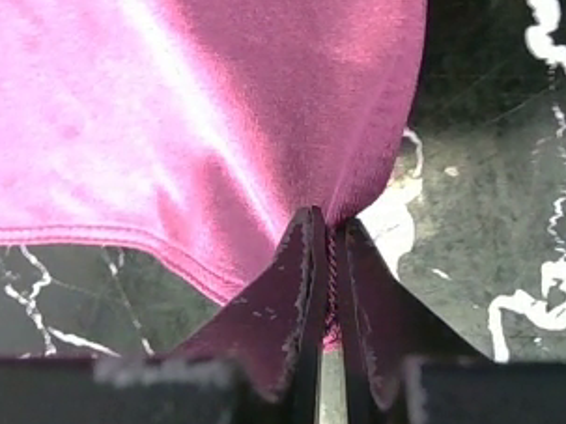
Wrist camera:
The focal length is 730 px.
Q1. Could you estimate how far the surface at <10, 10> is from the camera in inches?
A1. Around 7.2 inches.

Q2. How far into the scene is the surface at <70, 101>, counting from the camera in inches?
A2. Around 7.5 inches.

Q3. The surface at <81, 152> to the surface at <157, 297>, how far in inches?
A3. Around 2.0 inches.

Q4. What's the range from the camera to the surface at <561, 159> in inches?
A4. Around 5.9 inches.

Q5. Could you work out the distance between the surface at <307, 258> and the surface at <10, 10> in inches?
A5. Around 4.4 inches.

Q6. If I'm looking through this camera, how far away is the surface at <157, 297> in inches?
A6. Around 8.8 inches.

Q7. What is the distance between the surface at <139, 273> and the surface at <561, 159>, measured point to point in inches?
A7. Around 5.0 inches.

